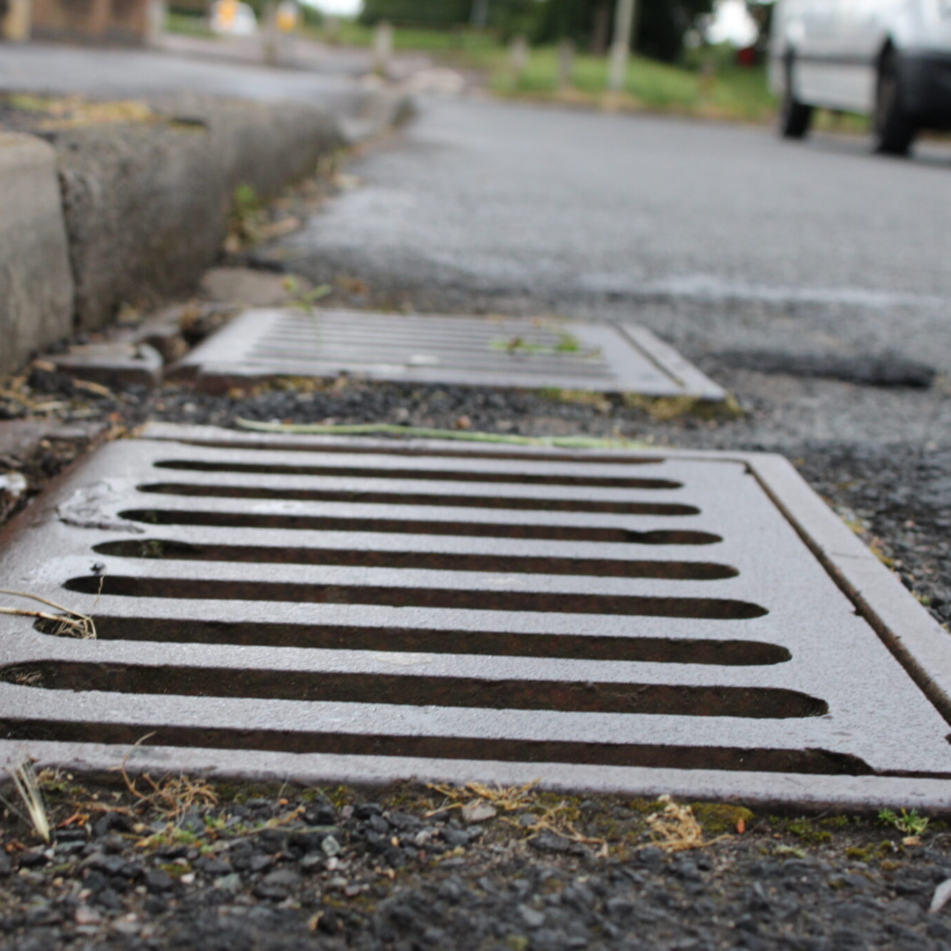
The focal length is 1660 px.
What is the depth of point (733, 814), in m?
0.740
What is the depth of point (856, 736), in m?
0.785
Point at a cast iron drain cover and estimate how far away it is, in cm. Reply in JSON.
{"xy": [442, 352], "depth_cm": 132.3}
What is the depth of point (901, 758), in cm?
77.3
